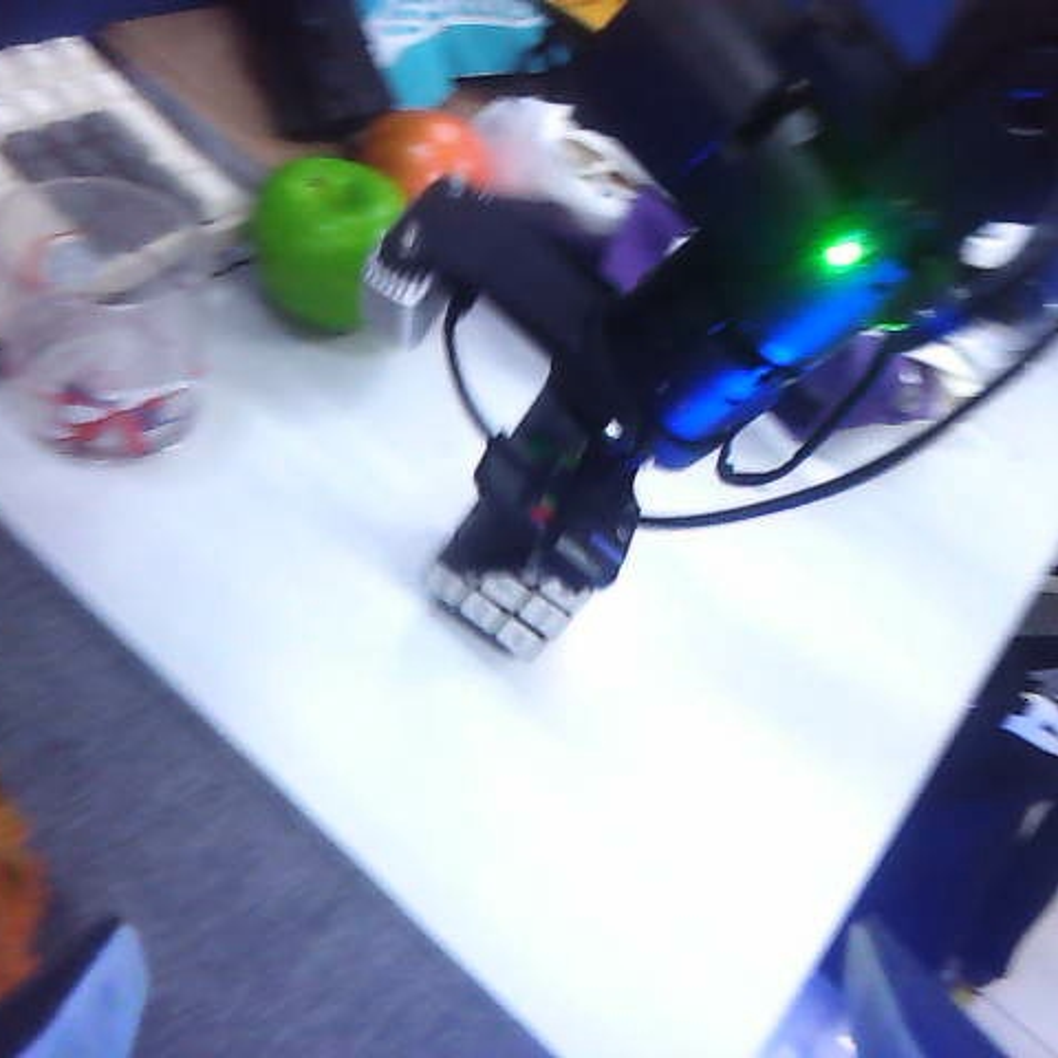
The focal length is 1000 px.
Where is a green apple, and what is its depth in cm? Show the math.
Position in the image: (325, 210)
Endpoints: (289, 313), (345, 162)
Size in the image = sqrt((345 - 289)^2 + (313 - 162)^2) = 161 px
Actual size ≈ 7.8 cm
Depth = focal length * actual size / size in the image = 1000 * 7.8 / 161 = 48.4 cm
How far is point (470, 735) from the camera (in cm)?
39.6
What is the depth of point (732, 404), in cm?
31.8
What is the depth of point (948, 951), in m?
1.136
